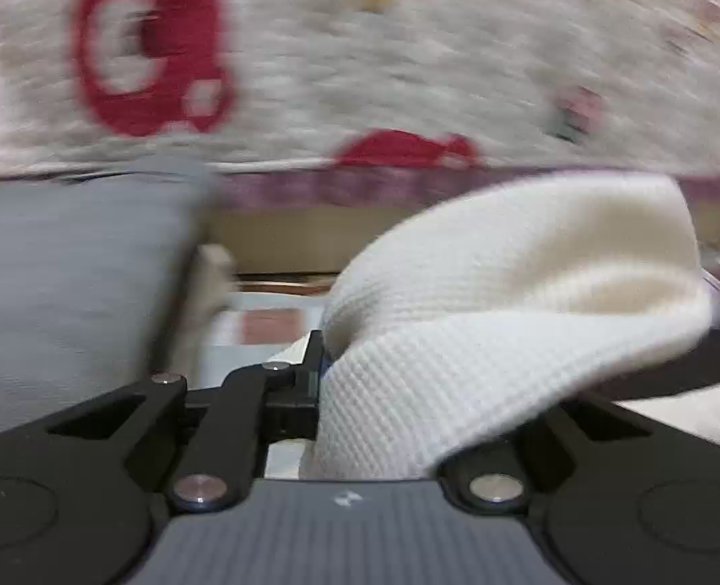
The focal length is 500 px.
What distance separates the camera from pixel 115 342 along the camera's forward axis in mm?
235

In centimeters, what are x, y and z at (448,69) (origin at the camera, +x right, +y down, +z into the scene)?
(10.1, -24.5, 51.9)

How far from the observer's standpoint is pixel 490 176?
581 millimetres

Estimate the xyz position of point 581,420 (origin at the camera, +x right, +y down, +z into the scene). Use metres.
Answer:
(0.040, 0.025, 0.085)

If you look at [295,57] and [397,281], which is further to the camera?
[295,57]

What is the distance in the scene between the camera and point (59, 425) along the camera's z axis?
7.5 cm

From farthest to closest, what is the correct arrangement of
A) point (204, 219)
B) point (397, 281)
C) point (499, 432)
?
point (204, 219) > point (397, 281) > point (499, 432)

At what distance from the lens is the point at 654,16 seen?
0.51 m

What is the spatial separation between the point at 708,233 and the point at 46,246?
853mm

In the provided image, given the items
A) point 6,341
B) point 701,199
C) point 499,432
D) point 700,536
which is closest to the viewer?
point 700,536

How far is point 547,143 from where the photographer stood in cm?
57.2

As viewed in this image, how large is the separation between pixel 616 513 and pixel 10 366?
0.23 metres

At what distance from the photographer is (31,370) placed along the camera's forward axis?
0.630ft

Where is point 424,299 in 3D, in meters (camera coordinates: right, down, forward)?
(0.012, 0.001, 0.095)

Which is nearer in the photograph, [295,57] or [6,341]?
[6,341]

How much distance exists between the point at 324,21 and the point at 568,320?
1.630 ft

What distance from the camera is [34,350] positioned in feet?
0.65

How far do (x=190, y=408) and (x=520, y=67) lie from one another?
0.56m

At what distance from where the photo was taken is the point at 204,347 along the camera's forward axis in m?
0.48

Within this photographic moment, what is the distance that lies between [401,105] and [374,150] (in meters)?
0.06

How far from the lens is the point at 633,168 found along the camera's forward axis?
598 millimetres

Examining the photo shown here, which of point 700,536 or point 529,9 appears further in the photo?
point 529,9

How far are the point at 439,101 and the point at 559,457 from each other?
1.712 feet
